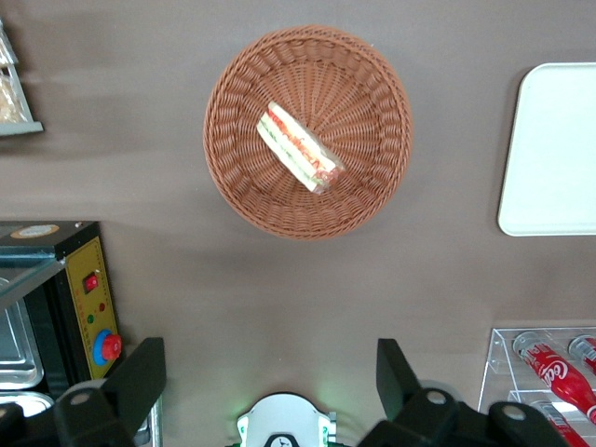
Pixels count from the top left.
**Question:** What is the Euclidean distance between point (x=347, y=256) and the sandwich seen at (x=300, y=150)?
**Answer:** About 23.3 centimetres.

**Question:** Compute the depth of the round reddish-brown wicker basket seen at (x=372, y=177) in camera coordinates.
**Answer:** About 56.3 centimetres.

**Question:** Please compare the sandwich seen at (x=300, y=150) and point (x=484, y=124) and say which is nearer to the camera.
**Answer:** The sandwich seen at (x=300, y=150).

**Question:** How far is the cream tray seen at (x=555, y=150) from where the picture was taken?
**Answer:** About 57.4 centimetres.

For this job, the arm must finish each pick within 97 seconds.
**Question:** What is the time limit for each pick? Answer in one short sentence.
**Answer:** Each pick must be finished within 97 seconds.

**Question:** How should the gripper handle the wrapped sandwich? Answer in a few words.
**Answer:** Grip gently, without squashing it.

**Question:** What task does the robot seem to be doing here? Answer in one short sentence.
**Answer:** The robot seems to be picking up or placing food items on a table.

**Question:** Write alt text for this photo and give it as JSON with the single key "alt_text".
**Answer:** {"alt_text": "Overhead view of a grey table with a wrapped sandwich in a round wicker basket, a white tray, red drinks in a clear bin and a black and yellow appliance."}

